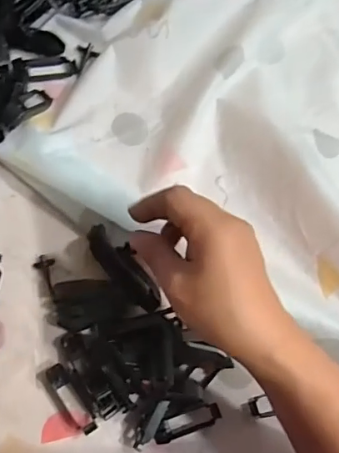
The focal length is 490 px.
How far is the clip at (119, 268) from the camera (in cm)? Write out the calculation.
Endpoints: (93, 225), (156, 309)
True size: about 8.2 cm
Size in pixels = sqrt((156 - 93)^2 + (309 - 225)^2) = 105 px
Distance = focal length * true size / size in pixels = 490 * 8.2 / 105 = 38.3 cm
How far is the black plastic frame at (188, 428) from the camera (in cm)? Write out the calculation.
Endpoints: (154, 437), (220, 410)
True size: about 5.7 cm
Size in pixels = sqrt((220 - 154)^2 + (437 - 410)^2) = 71 px
Distance = focal length * true size / size in pixels = 490 * 5.7 / 71 = 39.3 cm
